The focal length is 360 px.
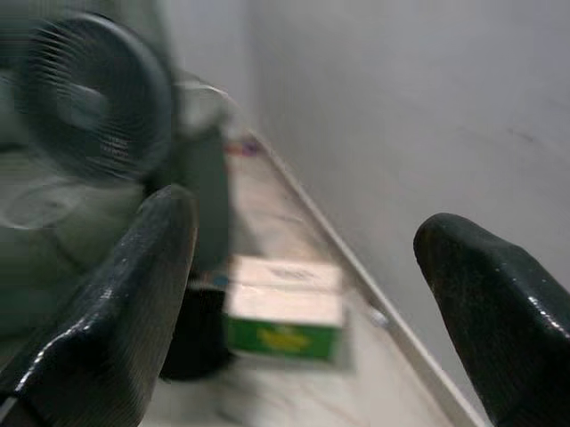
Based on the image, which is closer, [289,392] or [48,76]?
[48,76]

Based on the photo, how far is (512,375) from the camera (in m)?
0.064

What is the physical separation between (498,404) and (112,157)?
0.610m

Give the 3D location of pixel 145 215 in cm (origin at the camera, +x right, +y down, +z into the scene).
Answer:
(-3.1, 0.1, 8.1)

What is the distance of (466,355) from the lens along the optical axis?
7.8 centimetres

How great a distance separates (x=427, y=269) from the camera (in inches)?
3.83

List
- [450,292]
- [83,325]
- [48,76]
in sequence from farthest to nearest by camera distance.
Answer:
[48,76], [450,292], [83,325]

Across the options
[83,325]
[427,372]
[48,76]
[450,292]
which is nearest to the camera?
[83,325]

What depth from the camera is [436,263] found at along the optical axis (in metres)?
0.090

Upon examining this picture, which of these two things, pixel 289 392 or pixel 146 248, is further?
pixel 289 392

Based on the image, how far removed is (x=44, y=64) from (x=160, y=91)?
18.2cm

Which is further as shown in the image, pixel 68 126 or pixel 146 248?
pixel 68 126

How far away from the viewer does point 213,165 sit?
0.954 metres

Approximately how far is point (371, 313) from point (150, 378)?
1049 millimetres

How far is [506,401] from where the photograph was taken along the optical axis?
0.066 metres

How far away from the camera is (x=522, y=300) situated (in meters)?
0.063

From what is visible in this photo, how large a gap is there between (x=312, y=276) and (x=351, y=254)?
0.230 meters

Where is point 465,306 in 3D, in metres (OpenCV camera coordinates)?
(0.039, 0.021, 0.078)

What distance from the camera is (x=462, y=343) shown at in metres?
0.079

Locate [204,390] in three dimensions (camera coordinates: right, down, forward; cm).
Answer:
(-19.8, 45.2, 89.8)

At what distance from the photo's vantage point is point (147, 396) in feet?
0.231

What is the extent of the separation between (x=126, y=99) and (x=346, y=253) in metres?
0.809

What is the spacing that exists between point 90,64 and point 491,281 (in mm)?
616
